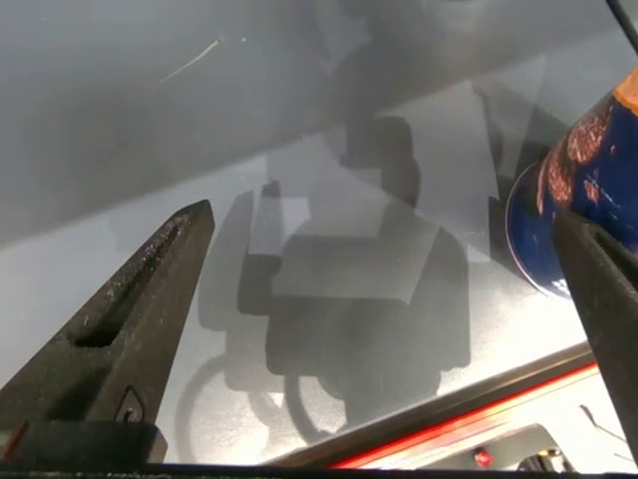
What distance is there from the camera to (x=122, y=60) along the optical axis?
20.7 centimetres

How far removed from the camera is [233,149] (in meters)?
0.195

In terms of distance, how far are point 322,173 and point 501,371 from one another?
0.364 feet

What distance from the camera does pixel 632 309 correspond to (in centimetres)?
8.7

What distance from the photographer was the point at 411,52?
195mm

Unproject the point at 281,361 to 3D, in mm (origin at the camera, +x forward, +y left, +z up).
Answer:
(179, 15, -50)

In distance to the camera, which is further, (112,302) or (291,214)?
(291,214)

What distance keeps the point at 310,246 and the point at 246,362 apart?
5.4cm

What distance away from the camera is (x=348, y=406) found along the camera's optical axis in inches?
6.78

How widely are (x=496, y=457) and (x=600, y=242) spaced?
0.102 meters

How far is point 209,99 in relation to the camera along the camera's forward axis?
0.656 ft

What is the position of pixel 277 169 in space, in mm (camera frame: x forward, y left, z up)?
(192, 18, 31)

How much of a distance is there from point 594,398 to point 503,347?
40 millimetres

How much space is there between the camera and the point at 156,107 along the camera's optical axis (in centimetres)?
20.1

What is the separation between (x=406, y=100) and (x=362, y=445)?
147 mm

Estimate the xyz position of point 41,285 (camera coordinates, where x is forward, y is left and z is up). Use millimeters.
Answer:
(192, 119, -20)

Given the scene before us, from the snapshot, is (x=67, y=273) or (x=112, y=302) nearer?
(x=112, y=302)

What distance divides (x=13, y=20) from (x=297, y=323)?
0.197 metres

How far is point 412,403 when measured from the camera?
169mm

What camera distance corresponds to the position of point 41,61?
21.0 centimetres

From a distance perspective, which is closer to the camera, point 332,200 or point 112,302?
point 112,302
